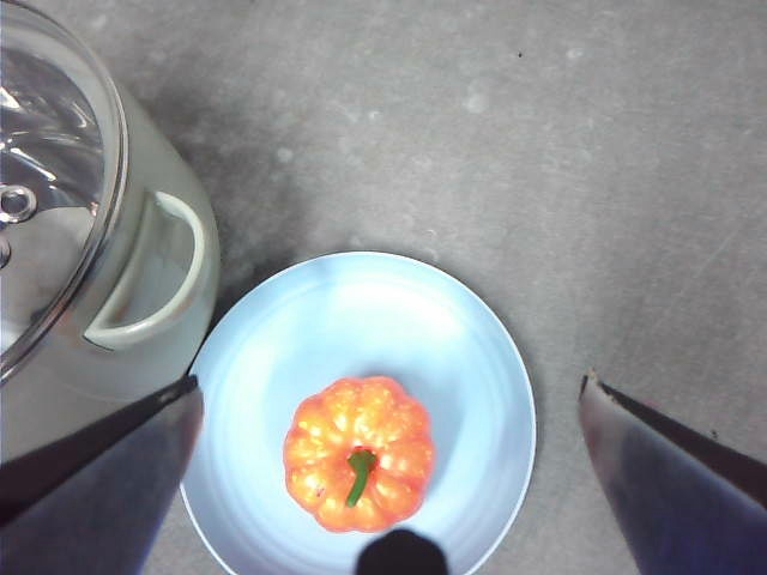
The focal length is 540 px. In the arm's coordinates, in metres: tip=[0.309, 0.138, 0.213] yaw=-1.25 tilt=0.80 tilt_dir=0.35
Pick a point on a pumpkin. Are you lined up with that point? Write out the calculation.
Pumpkin: pixel (360, 452)
Going straight down, the gripper lands at: (397, 462)
Error right in the picture ≈ -0.018 m
Error up in the picture ≈ 0.004 m
Picture right, in the arm's axes = (cos(yaw), sin(yaw)) = (cos(-1.25), sin(-1.25)) = (0.315, -0.949)
Picture up, in the arm's axes = (-sin(yaw), cos(yaw)) = (0.949, 0.315)
Move = error right · picture right + error up · picture up = -0.018 · (0.315, -0.949) + 0.004 · (0.949, 0.315) = (-0.002, 0.018) m
New position = tip + move = (0.309, 0.138) + (-0.002, 0.018) = (0.307, 0.156) m
Length of the move = √((-0.002)² + 0.018²) = 0.018 m
Lined up (within 0.02 m)? 0.018 < 0.02, so yes
